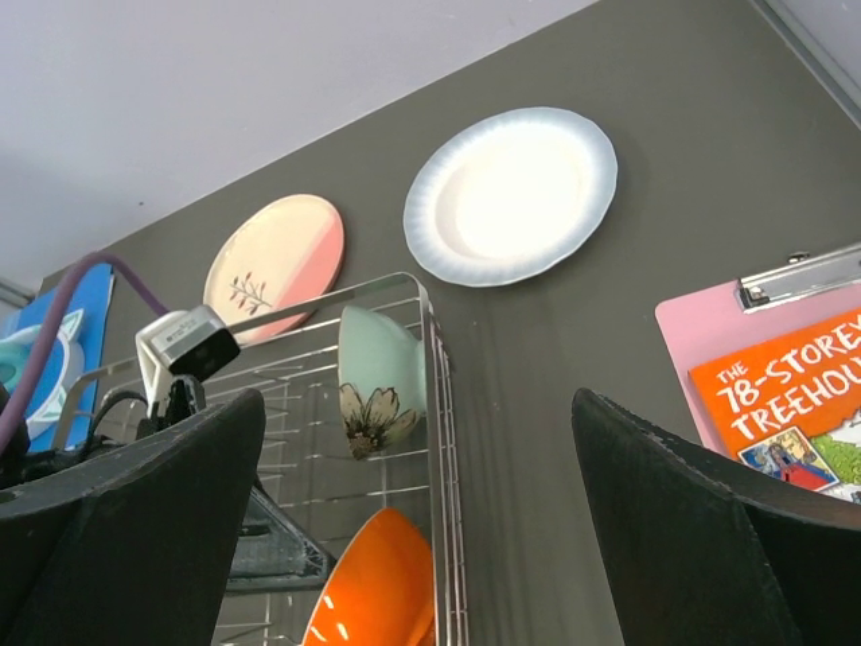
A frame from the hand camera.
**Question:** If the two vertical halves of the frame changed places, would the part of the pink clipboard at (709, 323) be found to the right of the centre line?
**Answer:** no

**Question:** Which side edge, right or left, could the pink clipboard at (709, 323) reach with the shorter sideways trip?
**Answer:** right

